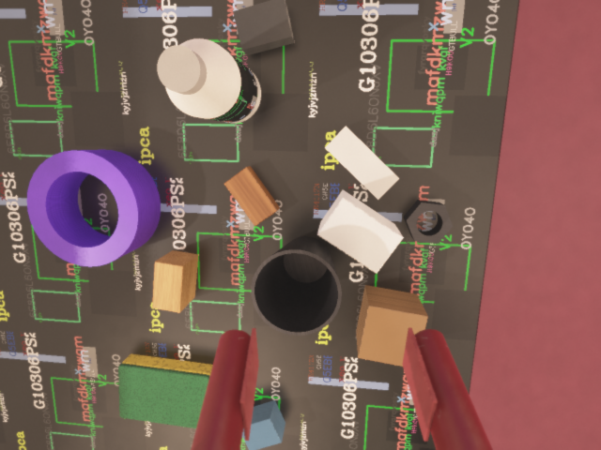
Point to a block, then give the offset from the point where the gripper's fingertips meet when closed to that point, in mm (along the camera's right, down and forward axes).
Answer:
(360, 232), offset (41, -41, 191)

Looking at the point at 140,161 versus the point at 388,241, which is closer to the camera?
the point at 388,241

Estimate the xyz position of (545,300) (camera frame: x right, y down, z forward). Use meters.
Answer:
(0.706, 0.218, 1.119)

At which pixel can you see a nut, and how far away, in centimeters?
(439, 227), 38.2 centimeters

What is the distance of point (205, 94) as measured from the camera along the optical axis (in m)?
0.282

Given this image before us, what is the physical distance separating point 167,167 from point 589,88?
1096 millimetres

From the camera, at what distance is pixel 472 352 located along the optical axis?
1.373ft

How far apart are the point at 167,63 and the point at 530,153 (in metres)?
1.056

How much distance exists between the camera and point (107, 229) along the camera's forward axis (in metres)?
0.434

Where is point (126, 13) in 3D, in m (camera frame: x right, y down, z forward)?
(-0.172, -0.210, 0.384)

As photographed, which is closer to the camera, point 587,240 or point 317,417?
point 317,417

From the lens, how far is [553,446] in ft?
3.970

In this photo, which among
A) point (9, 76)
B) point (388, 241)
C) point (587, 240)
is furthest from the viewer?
point (587, 240)

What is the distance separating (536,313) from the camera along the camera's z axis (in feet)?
3.705

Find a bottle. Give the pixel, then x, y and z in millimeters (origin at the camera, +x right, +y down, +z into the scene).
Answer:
[208,82], at (-66, -103, 278)

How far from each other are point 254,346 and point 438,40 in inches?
13.33

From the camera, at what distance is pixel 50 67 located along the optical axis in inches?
15.86

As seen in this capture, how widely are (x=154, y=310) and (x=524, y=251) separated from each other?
1.031 metres

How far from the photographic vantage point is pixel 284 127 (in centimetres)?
39.0

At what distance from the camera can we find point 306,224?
0.409 metres
